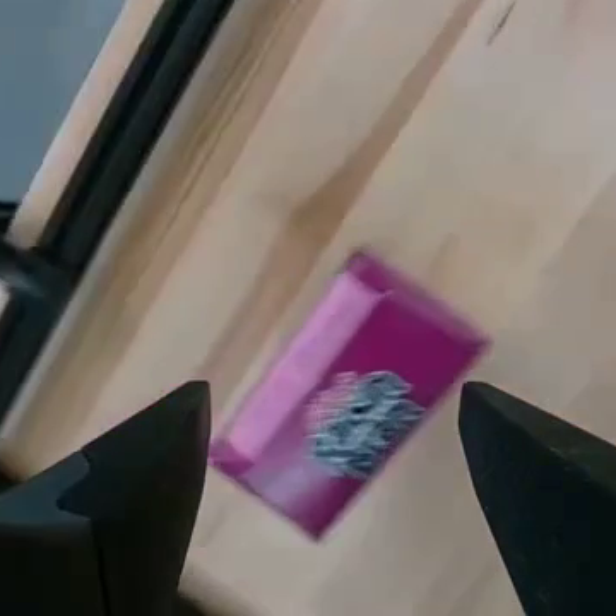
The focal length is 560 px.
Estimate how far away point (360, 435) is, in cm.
14.0
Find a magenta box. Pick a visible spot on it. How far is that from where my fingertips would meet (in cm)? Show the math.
Where the fingertips would meet: pixel (344, 409), depth ≈ 11.0 cm
Magenta box: pixel (382, 349), depth ≈ 13.6 cm
Ahead = object depth − fingertip depth = 13.6 − 11.0 = 2.6 cm
Right of the fingertips ≈ 1.2 cm
Down from the fingertips ≈ -1.0 cm
Straight-line distance = √(ahead² + right² + down²) = √(2.6² + 1.2² + (-1.0)²) = 3.0 cm
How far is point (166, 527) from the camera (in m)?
0.08
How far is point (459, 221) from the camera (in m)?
0.25
